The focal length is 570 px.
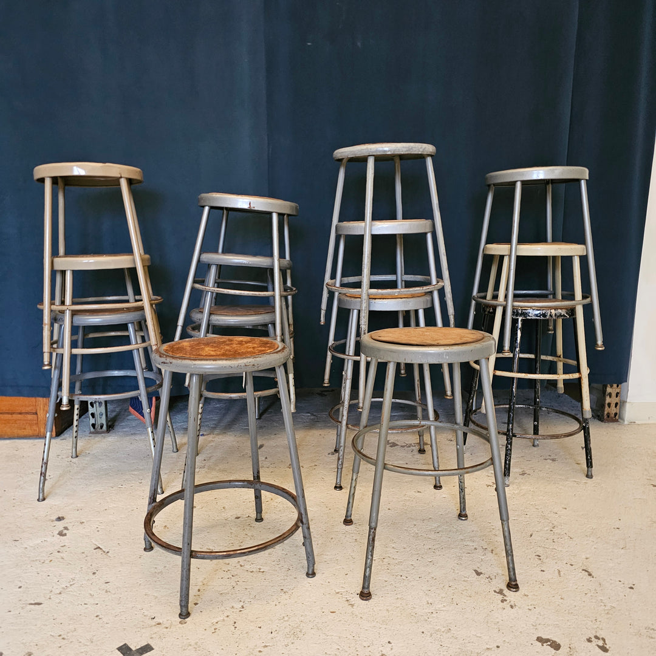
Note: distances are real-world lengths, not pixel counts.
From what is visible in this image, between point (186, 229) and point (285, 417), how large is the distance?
163 cm

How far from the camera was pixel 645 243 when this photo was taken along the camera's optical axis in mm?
2771

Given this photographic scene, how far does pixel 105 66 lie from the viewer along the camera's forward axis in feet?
8.87

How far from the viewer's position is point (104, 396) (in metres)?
2.29

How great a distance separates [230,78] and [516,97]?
1.41 metres

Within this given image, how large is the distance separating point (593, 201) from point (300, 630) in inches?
93.3

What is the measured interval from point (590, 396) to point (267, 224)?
199 cm

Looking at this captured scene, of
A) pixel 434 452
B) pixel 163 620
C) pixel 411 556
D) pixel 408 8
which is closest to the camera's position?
pixel 163 620

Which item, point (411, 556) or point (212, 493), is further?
point (212, 493)

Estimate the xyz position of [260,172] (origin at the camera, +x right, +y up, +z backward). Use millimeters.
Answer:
(-337, 773, -2857)

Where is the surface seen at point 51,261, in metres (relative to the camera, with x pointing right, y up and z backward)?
(-1.02, 0.24, -2.11)

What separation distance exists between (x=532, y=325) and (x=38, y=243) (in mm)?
2498

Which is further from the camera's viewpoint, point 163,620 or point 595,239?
point 595,239

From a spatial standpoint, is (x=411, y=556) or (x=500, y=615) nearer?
(x=500, y=615)

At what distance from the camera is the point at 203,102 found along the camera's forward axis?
2.79 metres

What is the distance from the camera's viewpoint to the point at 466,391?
10.5 ft

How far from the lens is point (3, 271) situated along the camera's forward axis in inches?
107

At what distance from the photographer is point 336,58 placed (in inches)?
109

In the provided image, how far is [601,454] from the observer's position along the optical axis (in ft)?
8.26

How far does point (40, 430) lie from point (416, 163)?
225 cm

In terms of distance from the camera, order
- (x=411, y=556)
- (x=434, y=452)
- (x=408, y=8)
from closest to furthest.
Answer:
1. (x=411, y=556)
2. (x=434, y=452)
3. (x=408, y=8)

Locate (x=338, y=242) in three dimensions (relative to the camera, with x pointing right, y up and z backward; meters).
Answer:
(0.05, 0.45, -3.00)

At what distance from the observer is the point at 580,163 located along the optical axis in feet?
9.32
